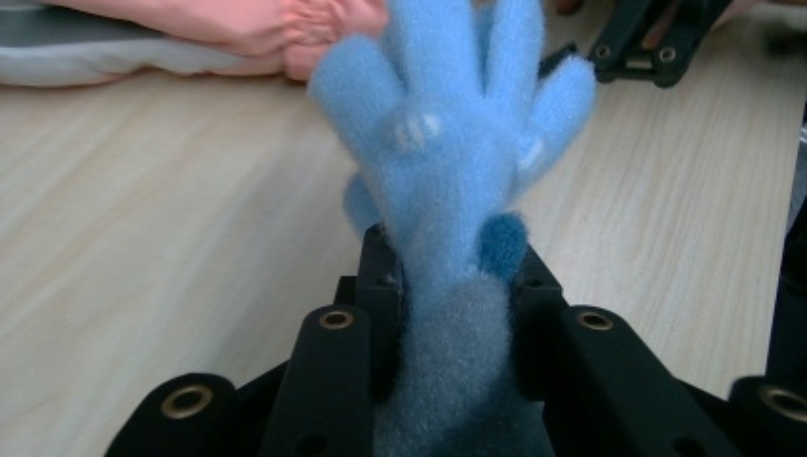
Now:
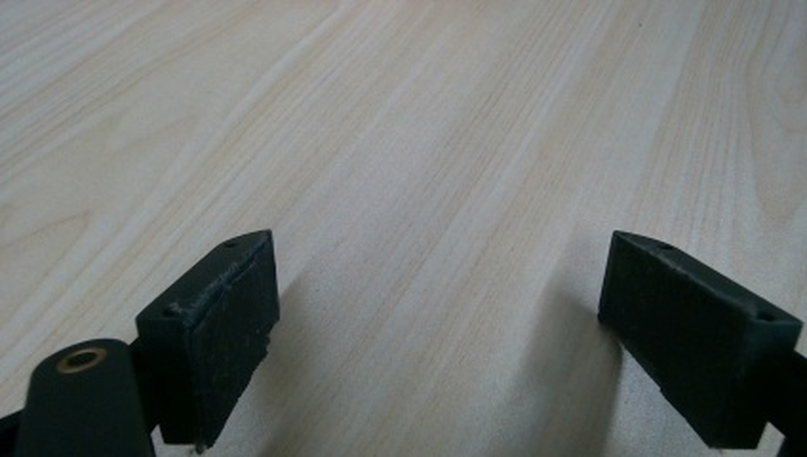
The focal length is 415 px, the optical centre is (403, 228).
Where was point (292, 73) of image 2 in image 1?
[233, 233]
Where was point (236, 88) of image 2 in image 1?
[183, 251]
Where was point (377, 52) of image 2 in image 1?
[309, 207]
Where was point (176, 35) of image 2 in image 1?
[116, 185]
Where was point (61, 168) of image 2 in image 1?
[26, 346]
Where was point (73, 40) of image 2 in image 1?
[9, 193]
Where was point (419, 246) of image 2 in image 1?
hidden
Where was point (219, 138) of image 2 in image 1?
[172, 308]
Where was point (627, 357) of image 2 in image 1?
out of view
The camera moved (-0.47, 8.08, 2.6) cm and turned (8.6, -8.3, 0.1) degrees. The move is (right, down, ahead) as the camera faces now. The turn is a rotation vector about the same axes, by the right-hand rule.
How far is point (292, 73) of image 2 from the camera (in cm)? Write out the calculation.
Match in image 1: (233, 233)
Lens distortion: small
Without the rotation = (233, 233) rotated by (-8.6, 8.3, -0.1) degrees = (298, 295)
Parallax in y = 295 − 73 = 222 px
Pixels from centre = 295 − 228 = 67 px
Depth = (focal length × move down − pixels from centre × move ahead) / parallax = (415 × 8.08 − 67 × 2.6) / 222 = (3353.2 − 174.2) / 222 = 3179 / 222 = 14.3 cm
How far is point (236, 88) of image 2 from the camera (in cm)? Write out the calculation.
Match in image 1: (183, 251)
Lens distortion: small
Without the rotation = (183, 251) rotated by (-8.6, 8.3, -0.1) degrees = (252, 311)
Parallax in y = 311 − 88 = 223 px
Pixels from centre = 311 − 228 = 83 px
Depth = (focal length × move down − pixels from centre × move ahead) / parallax = (415 × 8.08 − 83 × 2.6) / 223 = (3353.2 − 215.8) / 223 = 3137.4 / 223 = 14.1 cm
